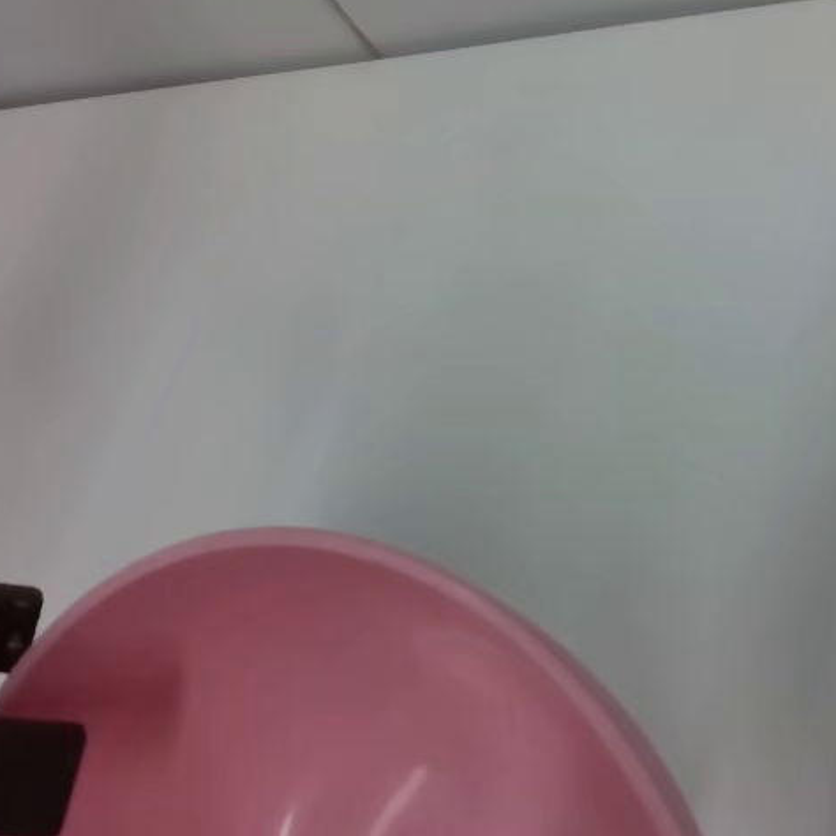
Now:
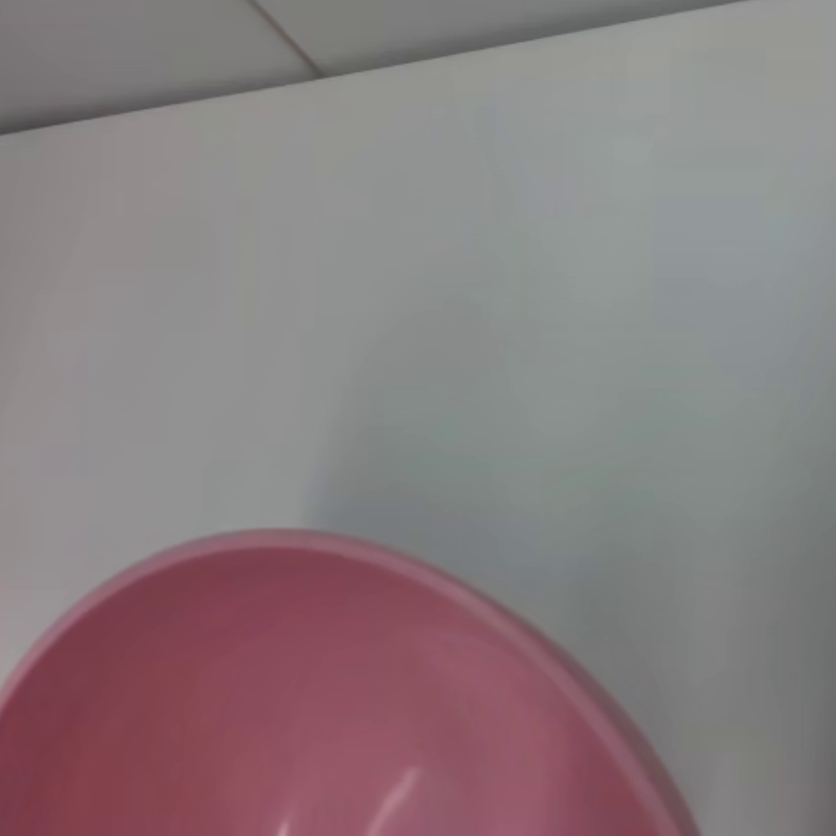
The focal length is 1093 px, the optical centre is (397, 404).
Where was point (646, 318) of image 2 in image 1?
[711, 316]
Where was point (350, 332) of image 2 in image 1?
[404, 318]
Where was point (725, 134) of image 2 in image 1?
[800, 133]
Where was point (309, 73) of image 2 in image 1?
[364, 53]
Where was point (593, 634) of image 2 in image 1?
[647, 633]
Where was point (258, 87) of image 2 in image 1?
[313, 65]
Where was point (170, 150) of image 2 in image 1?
[222, 126]
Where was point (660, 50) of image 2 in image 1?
[734, 44]
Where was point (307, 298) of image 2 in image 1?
[361, 282]
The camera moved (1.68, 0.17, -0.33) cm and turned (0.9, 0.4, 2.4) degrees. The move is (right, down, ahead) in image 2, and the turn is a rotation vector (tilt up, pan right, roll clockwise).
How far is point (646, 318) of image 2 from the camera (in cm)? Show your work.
Match in image 1: (711, 316)
Lens distortion: small
With the camera's turn undone = (711, 316) rotated by (-0.9, -0.4, -2.4) degrees = (699, 321)
Shift in x = 699 - 646 = 53 px
Pixels from centre = 699 - 397 = 302 px
Depth = (focal length * move right - pixels from centre * move ahead) / shift = (1093 * 1.68 - 302 * (-0.33)) / 53 = (1836.24 - (-99.66)) / 53 = 1935.9 / 53 = 36.5 cm
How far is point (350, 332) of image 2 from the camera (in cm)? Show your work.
Match in image 1: (404, 318)
Lens distortion: small
With the camera's turn undone = (404, 318) rotated by (-0.9, -0.4, -2.4) degrees = (393, 335)
Shift in x = 393 - 350 = 43 px
Pixels from centre = 393 - 397 = -4 px
Depth = (focal length * move right - pixels from centre * move ahead) / shift = (1093 * 1.68 - (-4) * (-0.33)) / 43 = (1836.24 - 1.32) / 43 = 1834.92 / 43 = 42.7 cm
